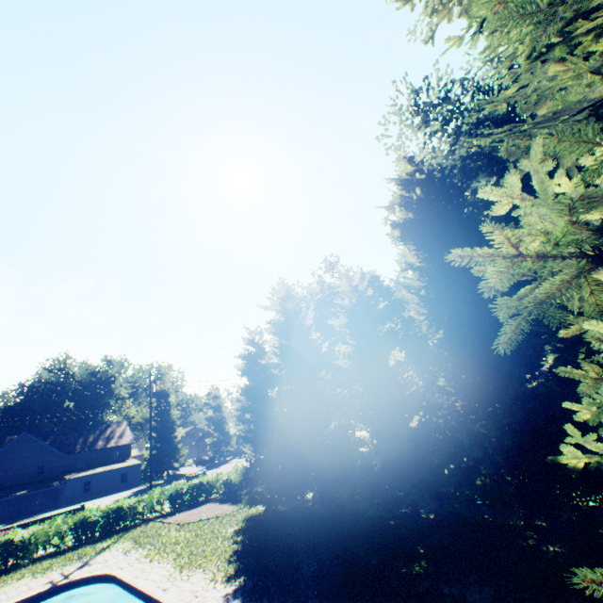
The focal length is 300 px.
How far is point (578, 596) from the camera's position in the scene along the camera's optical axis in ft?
23.0

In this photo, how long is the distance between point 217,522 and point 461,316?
19027mm

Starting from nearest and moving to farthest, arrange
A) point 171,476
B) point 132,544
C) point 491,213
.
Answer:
point 491,213
point 132,544
point 171,476

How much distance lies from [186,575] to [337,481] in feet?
26.9

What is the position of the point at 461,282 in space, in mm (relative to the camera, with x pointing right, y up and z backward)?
(6352, 768, -11992)

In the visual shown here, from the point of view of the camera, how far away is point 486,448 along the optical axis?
995 cm

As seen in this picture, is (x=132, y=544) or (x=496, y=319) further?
(x=132, y=544)

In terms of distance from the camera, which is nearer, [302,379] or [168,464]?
[302,379]

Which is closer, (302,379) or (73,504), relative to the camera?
(302,379)

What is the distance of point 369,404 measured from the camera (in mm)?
15109

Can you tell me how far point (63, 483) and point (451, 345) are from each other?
5694 cm

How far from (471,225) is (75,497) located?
59.9m

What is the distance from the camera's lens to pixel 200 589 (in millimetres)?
10977

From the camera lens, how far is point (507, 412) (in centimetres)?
1149

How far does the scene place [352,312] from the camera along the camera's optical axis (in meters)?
16.6

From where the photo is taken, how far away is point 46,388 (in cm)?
6550

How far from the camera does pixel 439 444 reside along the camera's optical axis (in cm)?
1334

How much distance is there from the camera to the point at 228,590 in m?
10.5

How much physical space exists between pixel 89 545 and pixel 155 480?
37981mm

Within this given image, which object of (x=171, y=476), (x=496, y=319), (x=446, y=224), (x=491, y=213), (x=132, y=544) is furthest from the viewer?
(x=171, y=476)

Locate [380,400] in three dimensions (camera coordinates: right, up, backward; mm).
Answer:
(3702, -4677, -14188)

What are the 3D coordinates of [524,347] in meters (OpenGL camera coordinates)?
(7.34, -1.50, -9.93)

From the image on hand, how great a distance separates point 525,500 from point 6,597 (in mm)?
22178
